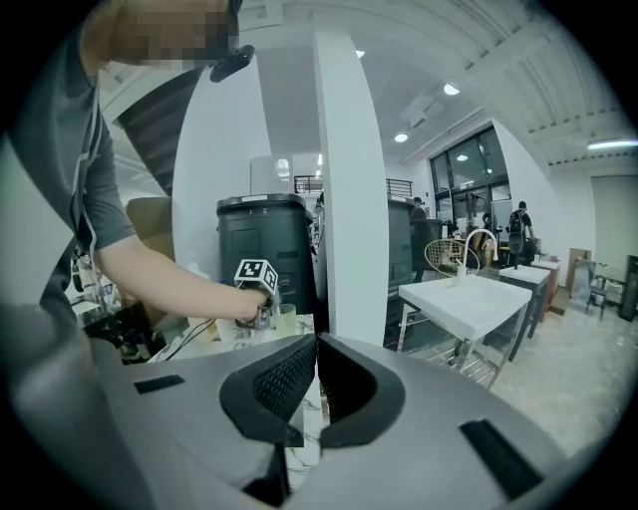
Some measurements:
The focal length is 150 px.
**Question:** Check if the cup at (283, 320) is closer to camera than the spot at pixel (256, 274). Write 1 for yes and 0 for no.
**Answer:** 0

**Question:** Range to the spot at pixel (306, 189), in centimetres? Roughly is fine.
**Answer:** Looks like 554 centimetres.

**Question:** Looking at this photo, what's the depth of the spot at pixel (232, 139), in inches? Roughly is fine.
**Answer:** 44 inches.

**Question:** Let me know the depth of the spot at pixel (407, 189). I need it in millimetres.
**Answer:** Estimated at 6290 millimetres.

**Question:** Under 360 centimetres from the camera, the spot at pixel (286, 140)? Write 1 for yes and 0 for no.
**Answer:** 0

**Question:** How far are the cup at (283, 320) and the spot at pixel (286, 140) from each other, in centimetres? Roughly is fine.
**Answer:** 627 centimetres or so.

